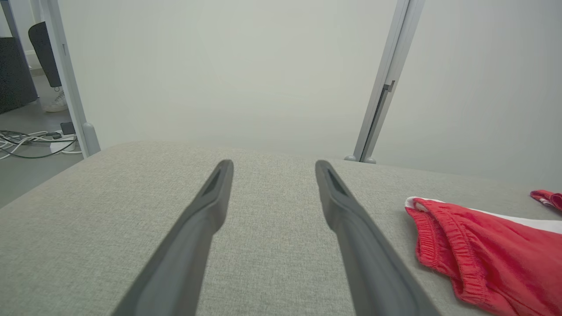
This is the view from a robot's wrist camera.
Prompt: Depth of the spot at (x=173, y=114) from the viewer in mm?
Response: 761 millimeters.

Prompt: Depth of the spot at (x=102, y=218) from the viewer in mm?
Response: 252 millimeters.

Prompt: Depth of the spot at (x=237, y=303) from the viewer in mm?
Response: 186 millimeters.

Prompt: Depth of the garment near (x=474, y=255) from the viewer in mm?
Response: 204 millimeters.

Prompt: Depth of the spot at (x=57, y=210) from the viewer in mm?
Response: 260 millimeters.

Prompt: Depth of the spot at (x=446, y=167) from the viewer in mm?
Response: 755 millimeters.

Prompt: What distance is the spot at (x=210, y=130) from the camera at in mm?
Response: 775 millimeters.

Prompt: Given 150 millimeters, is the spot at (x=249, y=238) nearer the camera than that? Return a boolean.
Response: False

